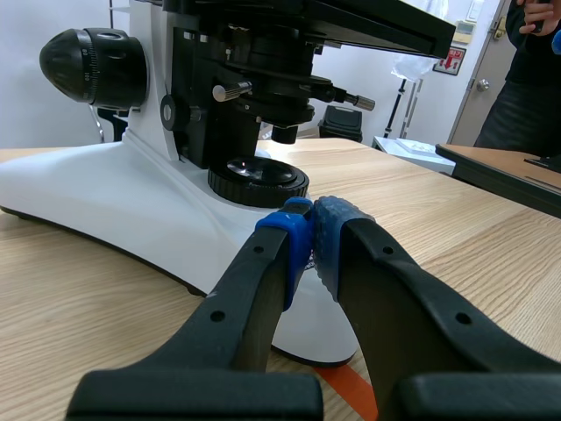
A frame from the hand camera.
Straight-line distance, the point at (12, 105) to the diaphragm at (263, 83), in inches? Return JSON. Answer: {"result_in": 49}
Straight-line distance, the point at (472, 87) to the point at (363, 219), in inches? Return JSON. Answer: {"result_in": 116}
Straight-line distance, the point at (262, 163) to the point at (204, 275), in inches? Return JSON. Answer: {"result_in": 3}
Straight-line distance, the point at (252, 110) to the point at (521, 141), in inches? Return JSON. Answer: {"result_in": 51}
